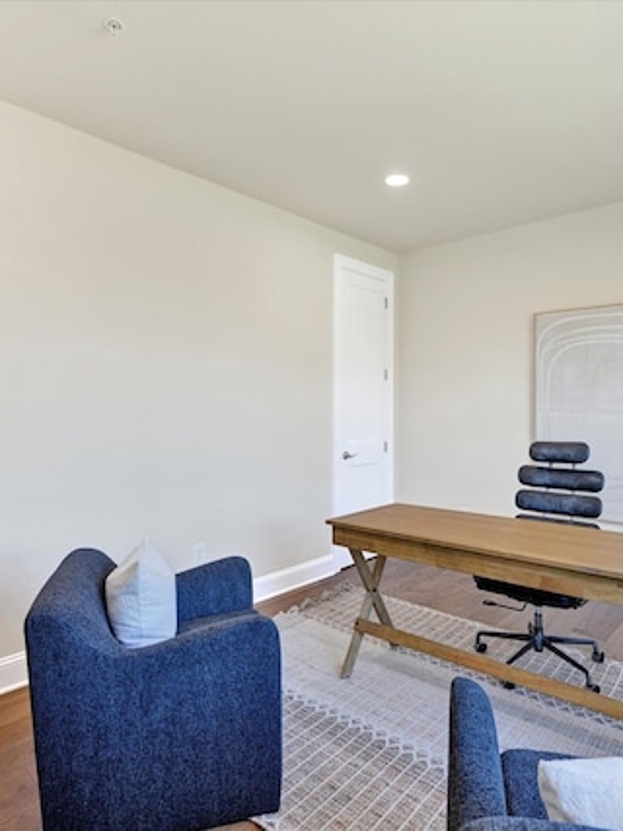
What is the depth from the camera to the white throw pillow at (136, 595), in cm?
167.3
